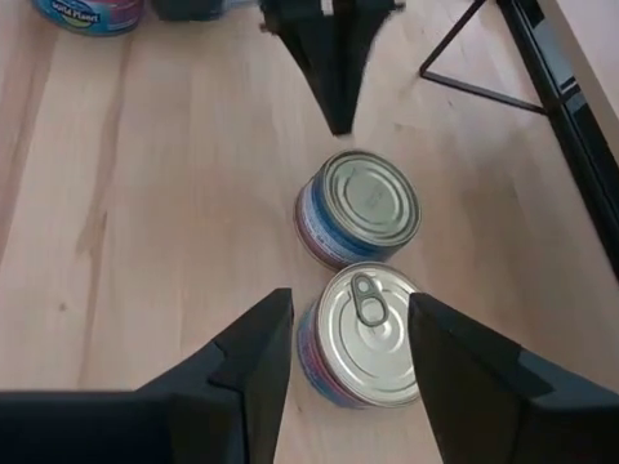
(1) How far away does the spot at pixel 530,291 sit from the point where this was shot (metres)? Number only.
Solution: 0.374
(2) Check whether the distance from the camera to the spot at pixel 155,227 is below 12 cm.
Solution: no
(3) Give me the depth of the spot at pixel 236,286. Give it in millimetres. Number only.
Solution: 267
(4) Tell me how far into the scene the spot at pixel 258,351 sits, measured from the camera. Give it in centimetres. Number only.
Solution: 7.0
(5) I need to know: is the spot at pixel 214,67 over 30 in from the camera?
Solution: no
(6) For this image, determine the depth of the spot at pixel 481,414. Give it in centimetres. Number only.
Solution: 6.9
